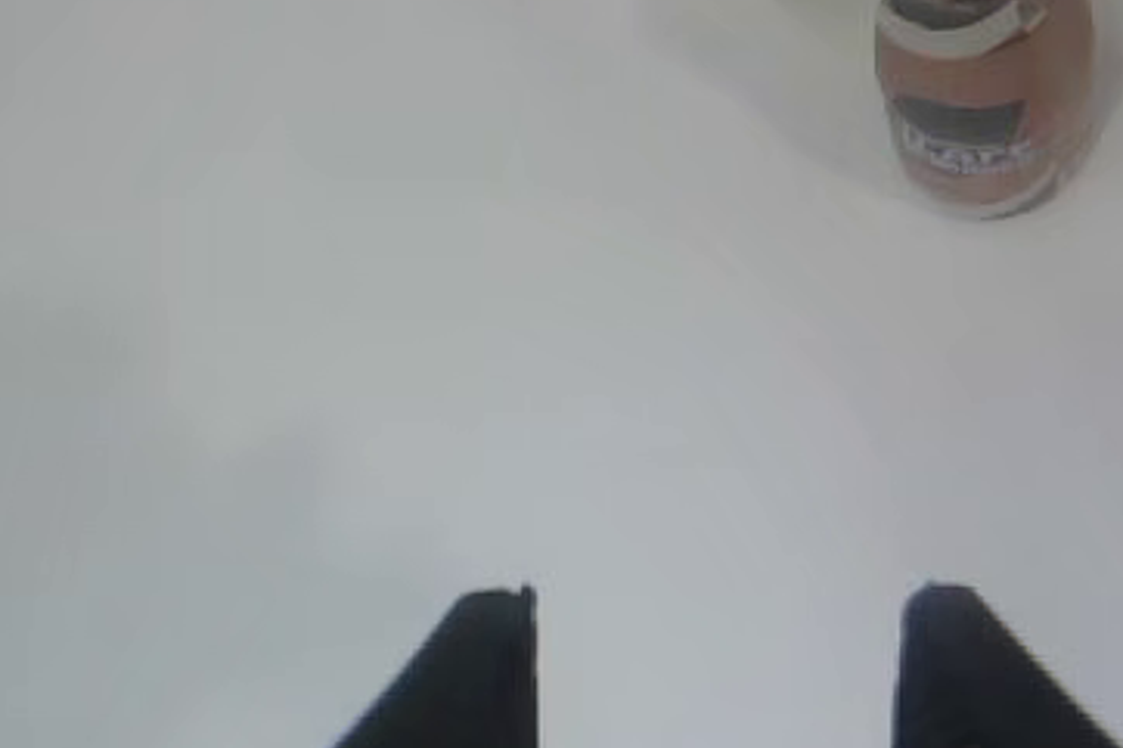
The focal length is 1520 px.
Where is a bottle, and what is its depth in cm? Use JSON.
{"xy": [981, 20], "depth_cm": 35.2}
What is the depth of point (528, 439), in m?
0.479
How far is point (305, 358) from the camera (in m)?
0.505
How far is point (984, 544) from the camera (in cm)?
43.7
